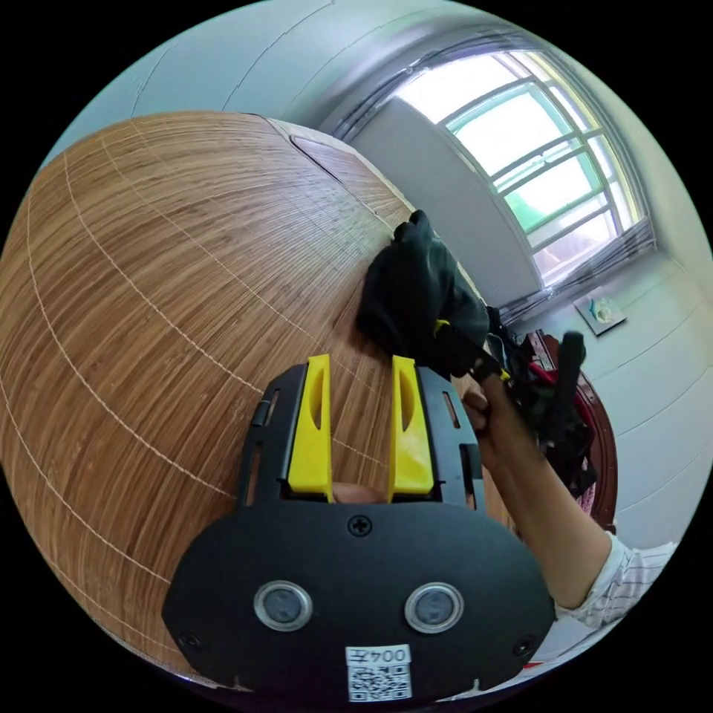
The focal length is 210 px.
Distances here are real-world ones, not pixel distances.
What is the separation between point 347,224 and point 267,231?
0.200 meters

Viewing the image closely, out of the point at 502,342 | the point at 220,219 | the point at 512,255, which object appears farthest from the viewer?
the point at 512,255

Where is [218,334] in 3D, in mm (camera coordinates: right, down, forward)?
(-107, -21, 137)

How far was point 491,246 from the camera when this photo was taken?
5.639 ft

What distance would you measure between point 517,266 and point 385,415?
8.381 ft

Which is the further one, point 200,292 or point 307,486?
point 200,292

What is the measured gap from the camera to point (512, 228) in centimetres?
151.5

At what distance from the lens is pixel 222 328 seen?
140 mm

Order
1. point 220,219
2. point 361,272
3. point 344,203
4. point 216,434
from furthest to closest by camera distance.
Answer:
point 344,203 > point 361,272 > point 220,219 > point 216,434

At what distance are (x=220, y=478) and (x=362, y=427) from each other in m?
0.132

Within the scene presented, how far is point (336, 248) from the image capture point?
0.294 metres

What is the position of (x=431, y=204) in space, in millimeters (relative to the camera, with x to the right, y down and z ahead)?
(668, -1491, 1580)

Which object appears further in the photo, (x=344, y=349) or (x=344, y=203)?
(x=344, y=203)

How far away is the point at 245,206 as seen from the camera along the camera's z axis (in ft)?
0.650

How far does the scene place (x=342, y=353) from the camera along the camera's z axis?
0.219m

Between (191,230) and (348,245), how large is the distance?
24.4 cm

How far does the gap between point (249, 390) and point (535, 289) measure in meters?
2.917

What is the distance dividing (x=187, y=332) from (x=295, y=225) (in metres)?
0.217

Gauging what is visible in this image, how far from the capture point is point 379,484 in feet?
0.603

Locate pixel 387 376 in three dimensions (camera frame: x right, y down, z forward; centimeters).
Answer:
(3.3, 1.8, 25.6)

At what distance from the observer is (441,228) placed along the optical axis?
5.659 feet

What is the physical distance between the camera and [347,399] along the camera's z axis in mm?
201

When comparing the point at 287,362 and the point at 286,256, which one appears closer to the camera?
the point at 287,362
